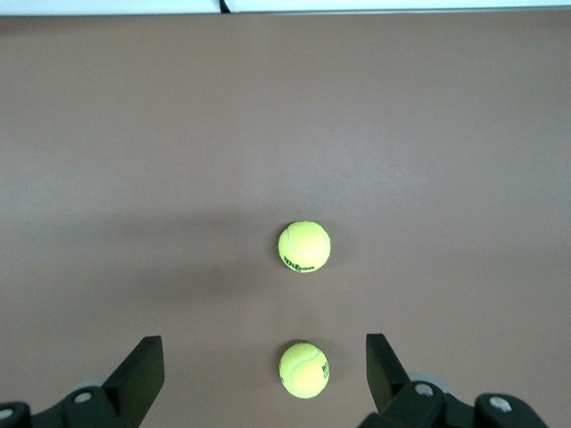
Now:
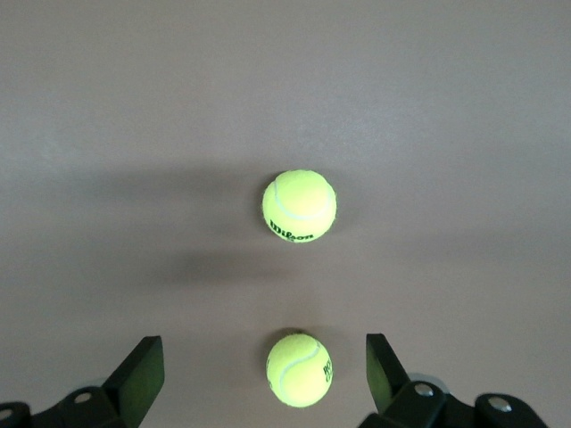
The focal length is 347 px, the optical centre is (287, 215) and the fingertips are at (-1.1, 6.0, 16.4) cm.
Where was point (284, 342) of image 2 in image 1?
[292, 348]
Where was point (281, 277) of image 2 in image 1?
[289, 300]
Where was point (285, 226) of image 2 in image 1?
[294, 260]
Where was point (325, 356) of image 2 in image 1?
[323, 358]
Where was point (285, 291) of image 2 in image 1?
[293, 310]
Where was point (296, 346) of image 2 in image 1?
[302, 350]
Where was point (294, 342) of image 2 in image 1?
[300, 348]
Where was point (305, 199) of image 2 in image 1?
[308, 241]
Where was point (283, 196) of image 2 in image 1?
[293, 239]
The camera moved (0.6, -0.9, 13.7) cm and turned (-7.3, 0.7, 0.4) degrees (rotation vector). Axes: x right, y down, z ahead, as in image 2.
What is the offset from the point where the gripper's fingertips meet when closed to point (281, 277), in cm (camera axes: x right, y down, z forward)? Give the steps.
Same point in image 1: (289, 300)
Lens distortion: small
Without the rotation = (289, 300) rotated by (7.3, -0.7, -0.4) degrees = (285, 254)
Disparity in y = 254 - 277 = -23 px
Pixels from centre = 254 - 215 = 39 px
Depth = (focal length * move down - pixels from centre * move ahead) / disparity = (347 * (-0.9) - 39 * 13.7) / (-23) = (-312.3 - 534.3) / (-23) = -846.6 / (-23) = 36.8 cm
Right of the camera = (x - centre x) * depth / focal length = (281 - 287) * 36.8 / 347 = -0.6 cm
Down from the camera = (y - centre y) * depth / focal length = (277 - 215) * 36.8 / 347 = 6.6 cm
From the fingertips = (right, down, depth) - fingertips = (-0.6, 6.6, 36.8) - (-1.1, 6.0, 16.4) = (0.5, 0.6, 20.4) cm
Between the fingers? no
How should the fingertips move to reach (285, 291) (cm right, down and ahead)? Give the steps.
Same point in image 1: (293, 310)
Lens distortion: small
Without the rotation = (293, 310) rotated by (7.3, -0.7, -0.4) degrees = (289, 264)
Disparity in y = 264 - 291 = -27 px
Pixels from centre = 264 - 215 = 49 px
Depth = (focal length * move down - pixels from centre * move ahead) / disparity = (347 * (-0.9) - 49 * 13.7) / (-27) = (-312.3 - 671.3) / (-27) = -983.6 / (-27) = 36.4 cm
Right of the camera = (x - centre x) * depth / focal length = (285 - 287) * 36.4 / 347 = -0.2 cm
Down from the camera = (y - centre y) * depth / focal length = (291 - 215) * 36.4 / 347 = 8.0 cm
From the fingertips = (right, down, depth) - fingertips = (-0.2, 8.0, 36.4) - (-1.1, 6.0, 16.4) = (0.9, 2.0, 20.0) cm
Between the fingers? no
